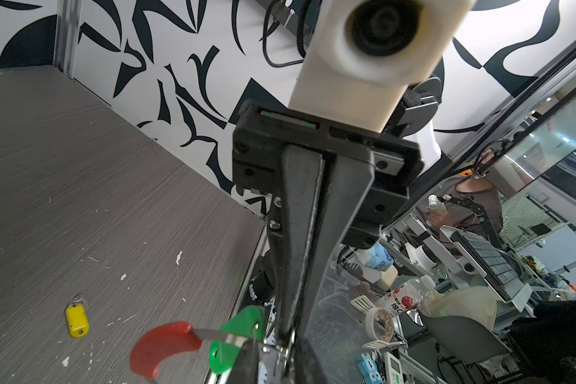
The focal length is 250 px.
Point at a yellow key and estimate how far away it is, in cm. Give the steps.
Pixel: (77, 320)
Edge pixels: (72, 301), (81, 337)
Span in pixels = √((81 - 72)² + (337 - 301)²) = 37 px
True span ≈ 5.3 cm
Distance from the camera = focal length · true span / span in pixels = 250 · 5.3 / 37 = 35.8 cm
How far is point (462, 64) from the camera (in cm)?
56.3
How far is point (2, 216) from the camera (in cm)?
39.6
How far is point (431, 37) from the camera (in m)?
0.07
